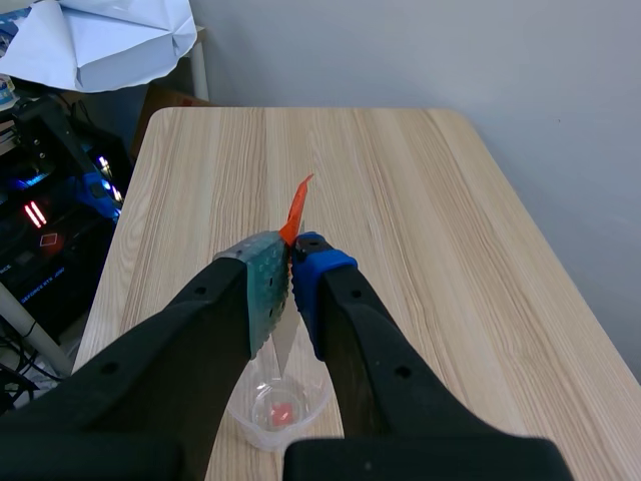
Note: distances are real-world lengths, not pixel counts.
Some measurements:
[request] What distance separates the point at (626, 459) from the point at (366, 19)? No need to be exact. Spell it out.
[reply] Seventy-seven centimetres
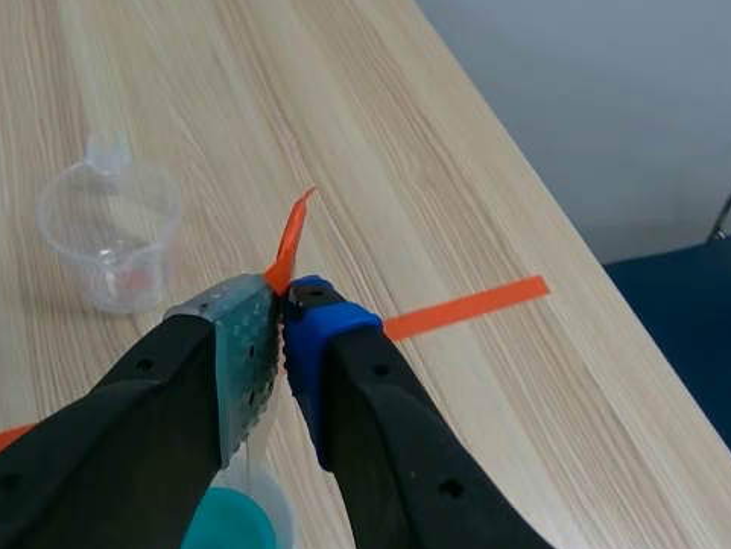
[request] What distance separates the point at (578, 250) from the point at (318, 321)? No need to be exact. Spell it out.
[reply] Fifty centimetres
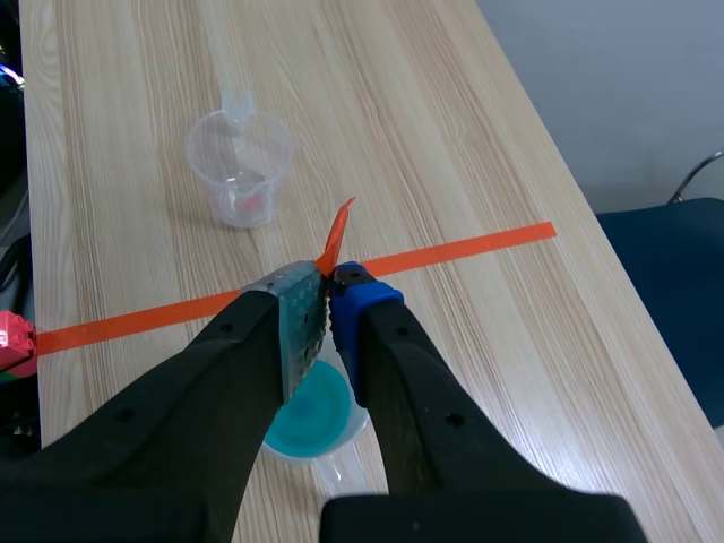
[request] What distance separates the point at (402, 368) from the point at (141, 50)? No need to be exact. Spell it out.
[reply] Fifty-nine centimetres
